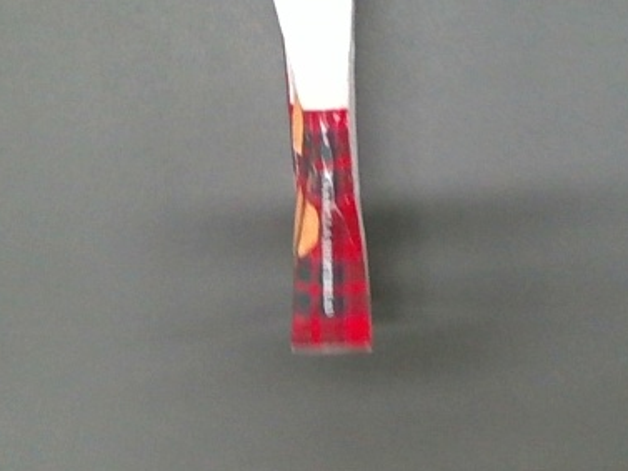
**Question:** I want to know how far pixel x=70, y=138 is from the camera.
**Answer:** Roughly 0.424 m.

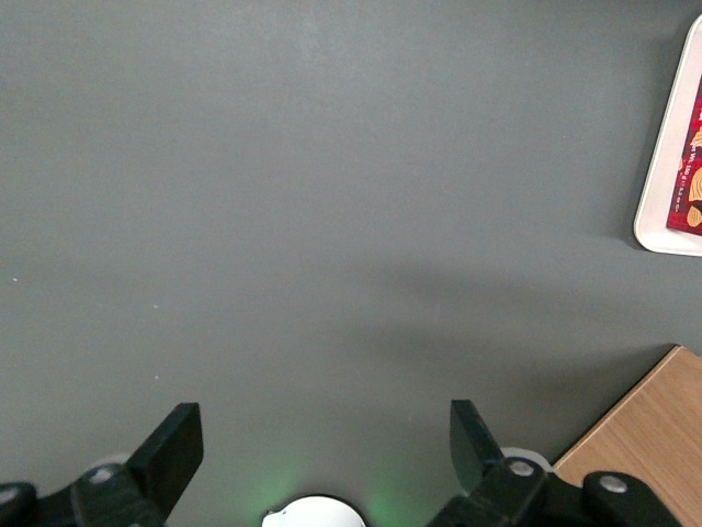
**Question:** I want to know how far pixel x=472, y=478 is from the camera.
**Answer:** Roughly 0.119 m.

